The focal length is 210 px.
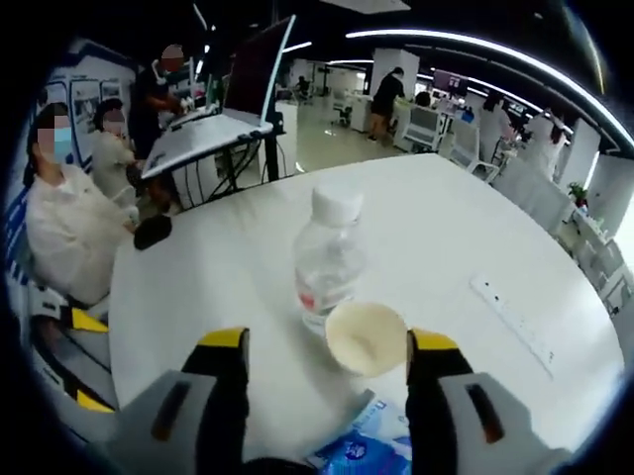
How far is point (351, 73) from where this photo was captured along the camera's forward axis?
3792 mm

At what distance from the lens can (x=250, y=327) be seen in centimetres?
22.8

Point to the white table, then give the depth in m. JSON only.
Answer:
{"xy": [446, 217], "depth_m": 0.428}

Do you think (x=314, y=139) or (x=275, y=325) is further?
(x=314, y=139)

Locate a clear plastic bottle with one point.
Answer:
(328,259)

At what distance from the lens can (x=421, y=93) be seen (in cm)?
189.0

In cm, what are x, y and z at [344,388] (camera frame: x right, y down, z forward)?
(2.0, 16.0, 18.3)

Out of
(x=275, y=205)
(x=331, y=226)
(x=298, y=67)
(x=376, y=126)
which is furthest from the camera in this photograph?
(x=298, y=67)

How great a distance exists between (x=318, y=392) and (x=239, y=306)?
14.7 cm

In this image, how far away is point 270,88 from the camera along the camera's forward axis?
0.956ft

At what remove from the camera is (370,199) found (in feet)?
1.478

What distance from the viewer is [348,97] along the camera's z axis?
11.756 ft

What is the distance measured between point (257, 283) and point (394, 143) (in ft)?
12.236

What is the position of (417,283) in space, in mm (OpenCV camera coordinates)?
(139, 65, 291)

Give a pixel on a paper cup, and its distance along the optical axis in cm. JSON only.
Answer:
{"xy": [366, 336], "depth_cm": 15.7}

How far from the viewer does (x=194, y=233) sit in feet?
1.113

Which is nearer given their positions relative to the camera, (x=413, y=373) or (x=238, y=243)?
(x=413, y=373)

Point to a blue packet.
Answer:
(371,441)

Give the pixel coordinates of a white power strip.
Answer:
(514, 315)

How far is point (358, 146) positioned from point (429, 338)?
341.1 centimetres

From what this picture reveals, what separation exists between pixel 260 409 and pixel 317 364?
0.085m

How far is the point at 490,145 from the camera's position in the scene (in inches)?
61.06
